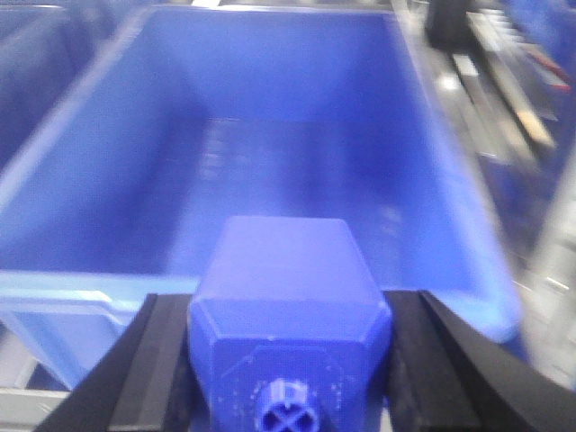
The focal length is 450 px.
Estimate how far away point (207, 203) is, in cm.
55.7
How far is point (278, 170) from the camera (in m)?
0.609
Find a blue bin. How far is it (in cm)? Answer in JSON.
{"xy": [212, 116], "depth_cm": 67.0}
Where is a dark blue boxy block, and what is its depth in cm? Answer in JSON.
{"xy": [291, 317], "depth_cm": 8.1}
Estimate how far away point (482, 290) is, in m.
0.266
